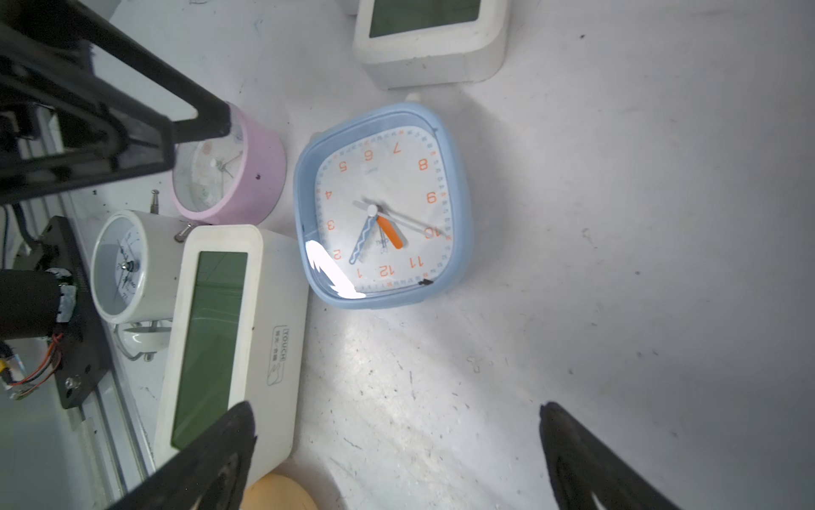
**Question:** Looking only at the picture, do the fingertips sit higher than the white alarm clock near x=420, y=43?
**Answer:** No.

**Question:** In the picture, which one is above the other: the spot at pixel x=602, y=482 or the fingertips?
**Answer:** In the picture, the fingertips are above the spot at pixel x=602, y=482.

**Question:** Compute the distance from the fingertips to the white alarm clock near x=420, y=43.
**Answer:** Distance is 17.5 centimeters.

